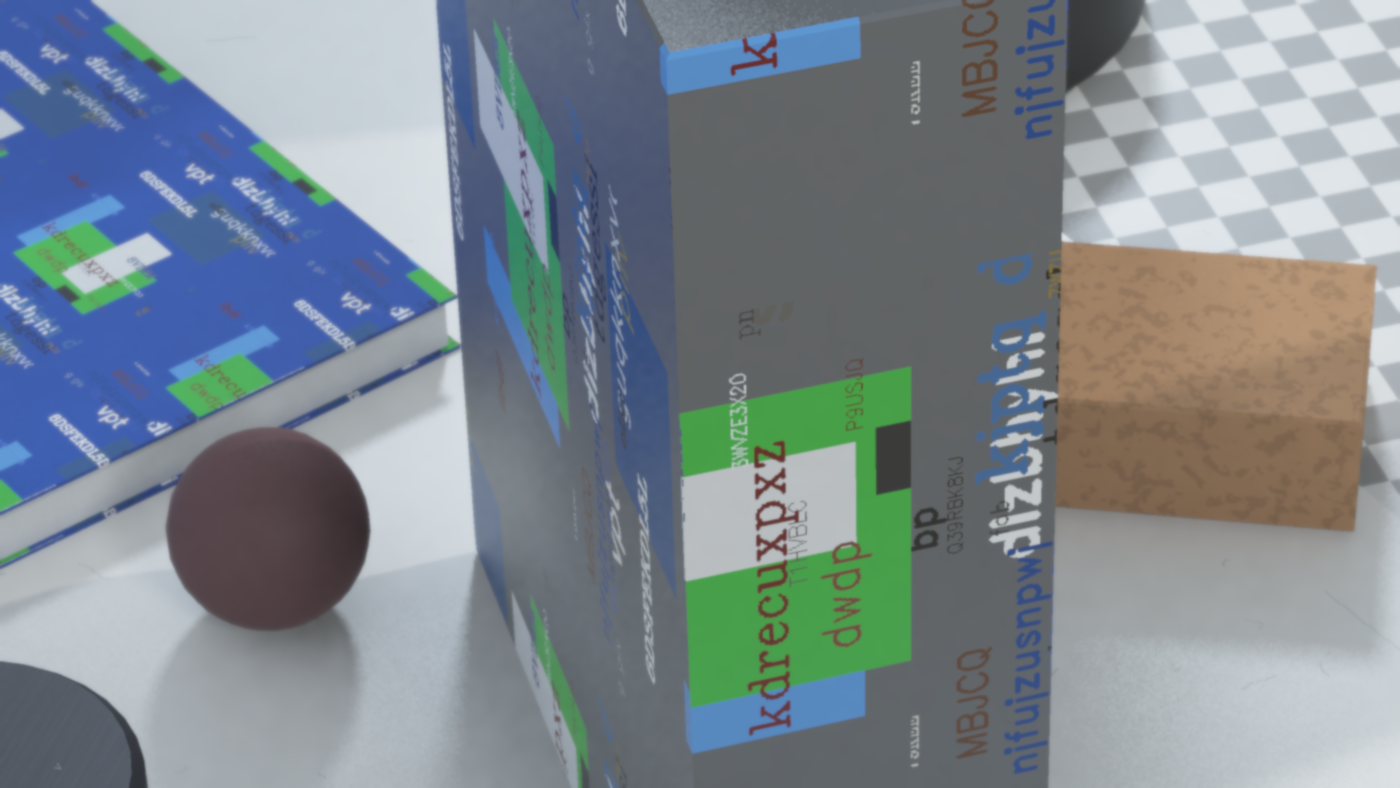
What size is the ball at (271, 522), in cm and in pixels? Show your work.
True size: about 3.9 cm
Edges: (219, 618), (316, 440)
Size in pixels = sqrt((316 - 219)^2 + (618 - 440)^2) = 203 px
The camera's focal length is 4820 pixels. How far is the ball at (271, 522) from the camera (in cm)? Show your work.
Distance from the camera = focal length * true size / size in pixels = 4820 * 3.9 / 203 = 92.6 cm
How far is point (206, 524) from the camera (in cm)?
92.4
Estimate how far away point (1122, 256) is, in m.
0.989
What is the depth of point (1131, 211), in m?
1.051
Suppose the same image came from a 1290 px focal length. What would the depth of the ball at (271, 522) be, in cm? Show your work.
Distance from the camera = focal length * true size / size in pixels = 1290 * 3.9 / 203 = 24.8 cm
